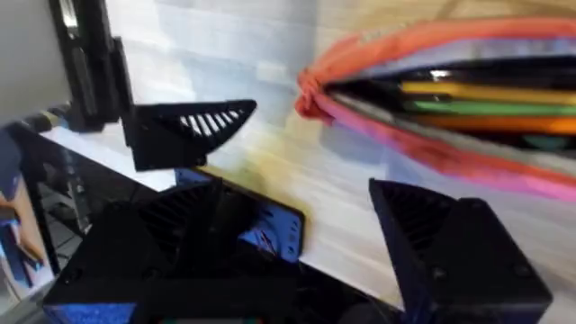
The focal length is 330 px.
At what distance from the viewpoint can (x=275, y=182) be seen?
380 millimetres

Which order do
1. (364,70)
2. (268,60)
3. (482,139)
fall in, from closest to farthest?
(364,70), (482,139), (268,60)

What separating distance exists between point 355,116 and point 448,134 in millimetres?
55

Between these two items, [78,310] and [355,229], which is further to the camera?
[355,229]

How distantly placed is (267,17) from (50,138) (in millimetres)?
548

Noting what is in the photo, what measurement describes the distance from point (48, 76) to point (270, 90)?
19.8 centimetres

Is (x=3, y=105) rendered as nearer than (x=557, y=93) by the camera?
Yes

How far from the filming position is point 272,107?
34.6cm

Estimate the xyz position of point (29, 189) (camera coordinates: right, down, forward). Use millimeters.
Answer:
(-952, 117, 1190)

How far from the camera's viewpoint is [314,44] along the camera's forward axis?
299 millimetres

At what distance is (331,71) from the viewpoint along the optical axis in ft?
0.67

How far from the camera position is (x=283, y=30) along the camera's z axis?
30.9 cm

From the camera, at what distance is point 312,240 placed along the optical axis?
1.259ft

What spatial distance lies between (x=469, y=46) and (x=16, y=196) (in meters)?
1.58

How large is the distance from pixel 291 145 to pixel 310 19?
0.413 ft

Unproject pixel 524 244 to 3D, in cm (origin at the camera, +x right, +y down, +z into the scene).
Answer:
(18.9, 7.1, 26.8)

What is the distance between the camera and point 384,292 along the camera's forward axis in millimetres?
357

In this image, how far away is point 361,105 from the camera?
20.4cm

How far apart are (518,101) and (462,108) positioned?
32mm

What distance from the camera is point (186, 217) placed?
0.479ft

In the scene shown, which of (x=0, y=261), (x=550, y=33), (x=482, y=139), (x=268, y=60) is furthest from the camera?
(x=0, y=261)

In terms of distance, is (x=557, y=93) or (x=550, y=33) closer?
(x=550, y=33)

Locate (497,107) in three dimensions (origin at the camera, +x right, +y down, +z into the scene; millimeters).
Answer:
(133, -32, 213)
